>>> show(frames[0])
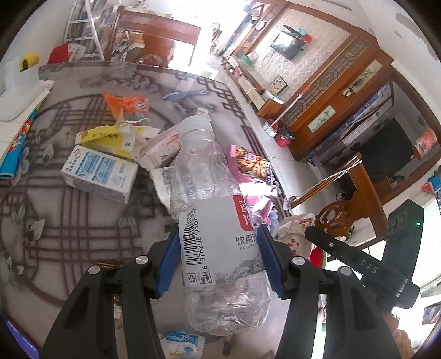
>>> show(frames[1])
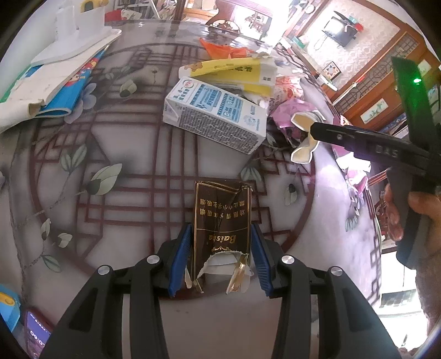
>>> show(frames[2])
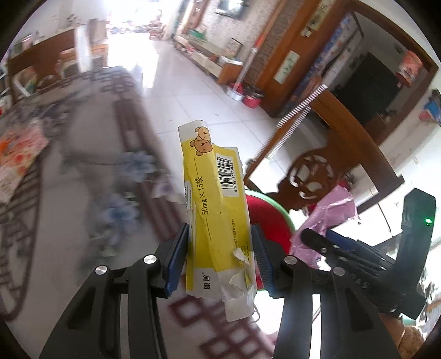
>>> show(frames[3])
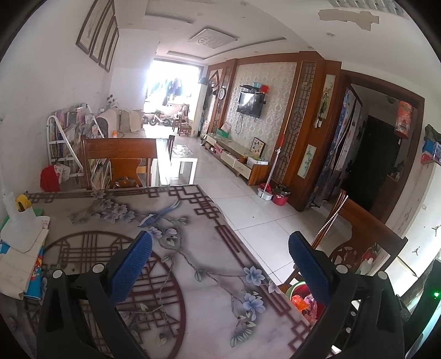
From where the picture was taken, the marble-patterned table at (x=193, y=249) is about forty-five centimetres away.
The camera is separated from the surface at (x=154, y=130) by four hundred fifty centimetres.
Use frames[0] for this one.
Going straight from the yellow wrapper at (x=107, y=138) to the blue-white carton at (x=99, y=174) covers five centimetres.
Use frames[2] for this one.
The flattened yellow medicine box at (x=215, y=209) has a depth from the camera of nine centimetres.
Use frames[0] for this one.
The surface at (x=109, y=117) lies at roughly twenty-eight centimetres from the camera.
